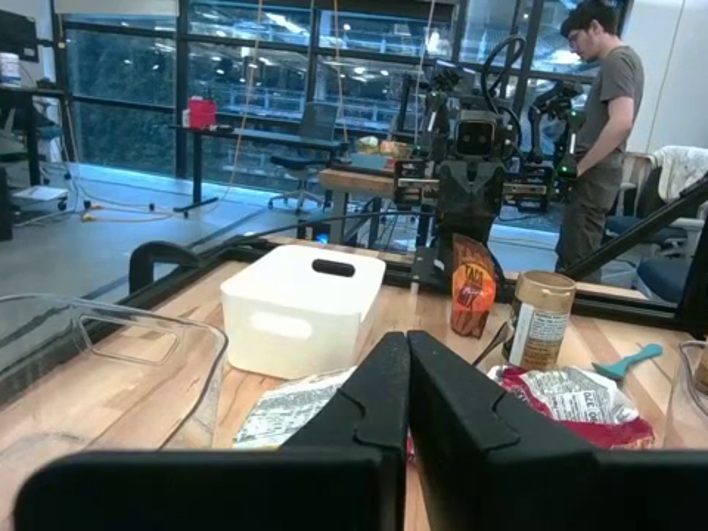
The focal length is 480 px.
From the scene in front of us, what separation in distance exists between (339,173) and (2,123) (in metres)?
3.25

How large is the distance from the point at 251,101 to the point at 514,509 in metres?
4.74

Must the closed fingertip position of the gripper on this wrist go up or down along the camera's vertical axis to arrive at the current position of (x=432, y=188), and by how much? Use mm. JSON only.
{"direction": "up", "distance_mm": 113}

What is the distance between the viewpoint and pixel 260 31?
428.1 cm

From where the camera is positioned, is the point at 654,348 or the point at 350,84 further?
the point at 350,84

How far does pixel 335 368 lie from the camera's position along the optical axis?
45.4 centimetres

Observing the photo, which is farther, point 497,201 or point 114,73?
point 114,73

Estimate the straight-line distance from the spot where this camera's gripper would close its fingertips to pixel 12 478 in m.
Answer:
0.34

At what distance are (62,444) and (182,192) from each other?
4.66 metres

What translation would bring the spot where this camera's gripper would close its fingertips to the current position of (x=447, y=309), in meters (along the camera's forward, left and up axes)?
(0.580, -0.123, -0.043)

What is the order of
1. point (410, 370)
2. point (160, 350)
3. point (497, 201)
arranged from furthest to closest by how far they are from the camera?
point (497, 201) → point (160, 350) → point (410, 370)

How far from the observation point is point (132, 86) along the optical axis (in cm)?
456.9

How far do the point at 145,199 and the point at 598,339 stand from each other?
4.42 meters

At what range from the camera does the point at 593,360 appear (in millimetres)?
574

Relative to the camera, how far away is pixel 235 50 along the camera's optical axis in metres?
4.35

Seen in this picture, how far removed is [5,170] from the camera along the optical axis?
3.19m

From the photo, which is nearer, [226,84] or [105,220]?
[105,220]

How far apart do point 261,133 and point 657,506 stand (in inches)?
175.36

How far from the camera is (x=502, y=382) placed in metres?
0.45

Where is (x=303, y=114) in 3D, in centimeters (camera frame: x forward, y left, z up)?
(428.4, 45.1, 134.6)

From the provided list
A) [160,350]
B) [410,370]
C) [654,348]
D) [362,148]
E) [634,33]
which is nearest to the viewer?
[410,370]

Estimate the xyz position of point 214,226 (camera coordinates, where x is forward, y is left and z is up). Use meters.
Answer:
(4.002, 1.154, 0.323)

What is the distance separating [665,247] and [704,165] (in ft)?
2.25

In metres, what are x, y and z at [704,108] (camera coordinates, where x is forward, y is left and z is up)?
(3.635, -2.739, 1.228)

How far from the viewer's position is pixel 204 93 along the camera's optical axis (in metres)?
4.49

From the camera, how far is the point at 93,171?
4.82 m

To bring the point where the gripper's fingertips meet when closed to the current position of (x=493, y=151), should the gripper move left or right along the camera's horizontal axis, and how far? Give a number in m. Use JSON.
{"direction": "right", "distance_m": 0.154}
